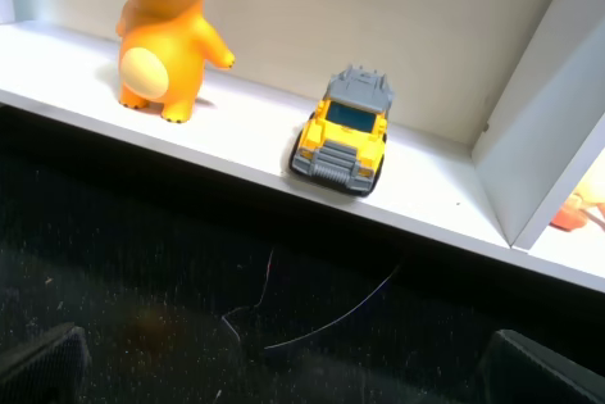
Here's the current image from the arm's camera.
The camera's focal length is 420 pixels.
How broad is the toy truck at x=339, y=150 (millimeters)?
I'd say 51 mm.
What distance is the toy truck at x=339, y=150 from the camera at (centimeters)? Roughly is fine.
27 cm, roughly.
